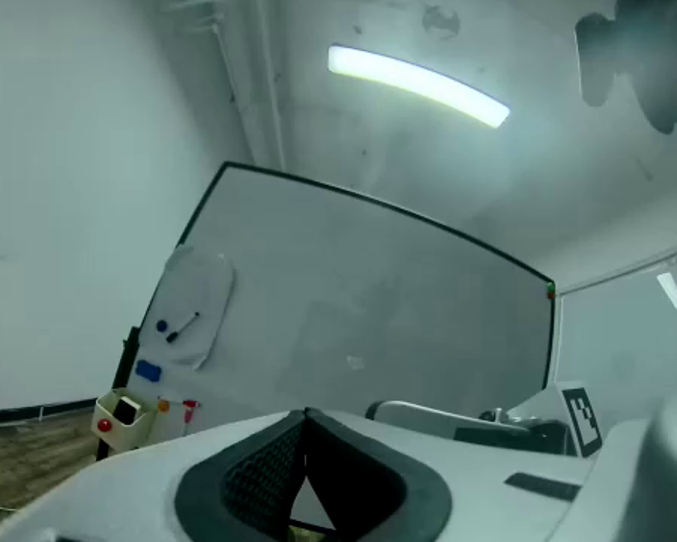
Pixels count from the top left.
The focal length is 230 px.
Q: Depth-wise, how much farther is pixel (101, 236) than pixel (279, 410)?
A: 27.5 inches
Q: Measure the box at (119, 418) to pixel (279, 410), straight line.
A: 14.9 inches
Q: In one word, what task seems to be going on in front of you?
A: Unclear
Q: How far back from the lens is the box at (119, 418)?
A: 11.4 inches
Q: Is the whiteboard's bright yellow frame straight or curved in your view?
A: The frame is black, not yellow.
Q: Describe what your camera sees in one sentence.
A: A wide, tilted view past a gripper's dark fingers shows a large whiteboard with a few items on its left side, pale walls and a lit ceiling lamp.
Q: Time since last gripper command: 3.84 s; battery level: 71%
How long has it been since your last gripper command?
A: 3.84 s
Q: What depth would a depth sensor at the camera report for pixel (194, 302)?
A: 19.4 inches
